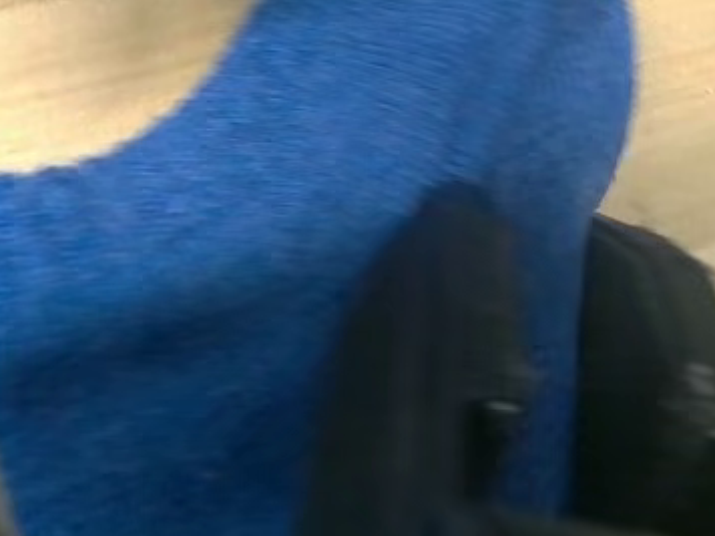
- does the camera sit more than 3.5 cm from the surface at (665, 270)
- Yes
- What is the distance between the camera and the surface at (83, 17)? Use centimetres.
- Approx. 12.2 cm
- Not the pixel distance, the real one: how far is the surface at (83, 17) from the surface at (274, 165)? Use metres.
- Approx. 0.043 m
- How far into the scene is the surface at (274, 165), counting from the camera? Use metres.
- Approx. 0.104 m
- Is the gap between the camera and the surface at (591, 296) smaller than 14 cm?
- Yes
